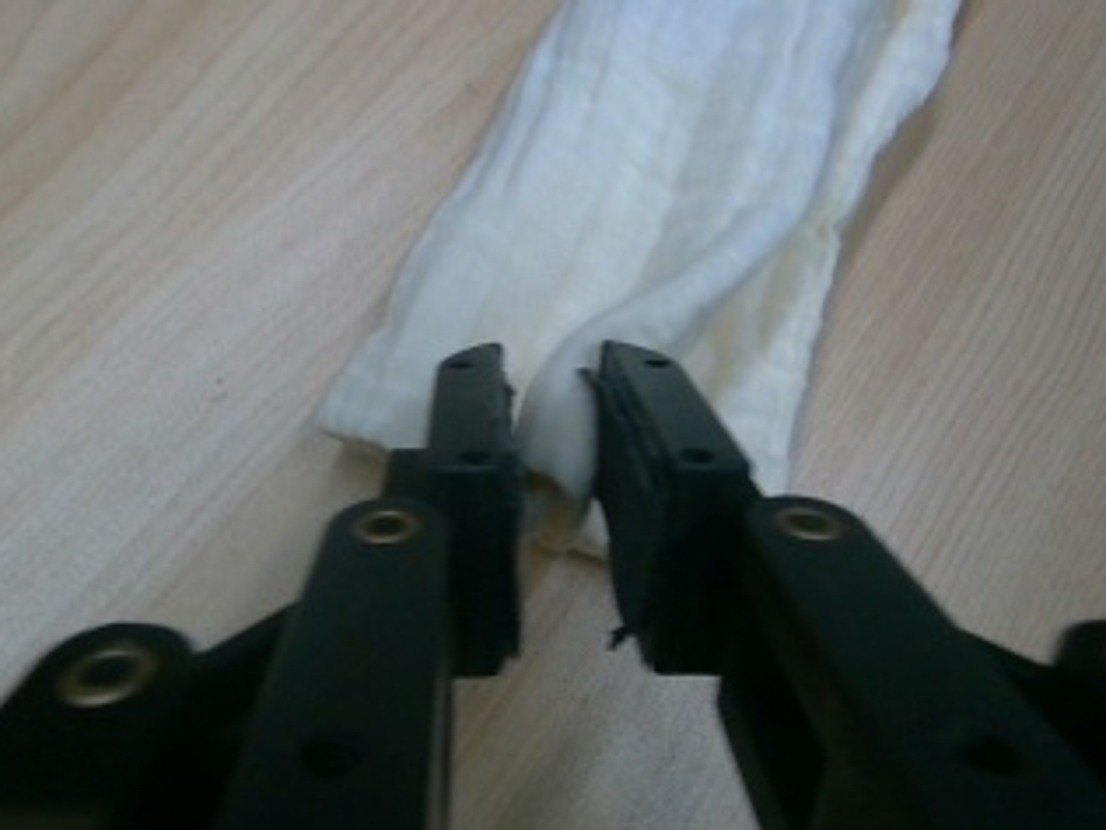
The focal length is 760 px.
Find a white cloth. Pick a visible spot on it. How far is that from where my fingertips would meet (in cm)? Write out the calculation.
Where the fingertips would meet: pixel (565, 434), depth ≈ 11.2 cm
White cloth: pixel (638, 218), depth ≈ 14.3 cm
Ahead = object depth − fingertip depth = 14.3 − 11.2 = 3.1 cm
Right of the fingertips ≈ 1.7 cm
Down from the fingertips ≈ -4.0 cm
Distance = √(ahead² + right² + down²) = √(3.1² + 1.7² + (-4.0)²) = 5.3 cm
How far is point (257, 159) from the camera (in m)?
0.149
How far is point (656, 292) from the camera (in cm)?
13.2
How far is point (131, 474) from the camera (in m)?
0.125
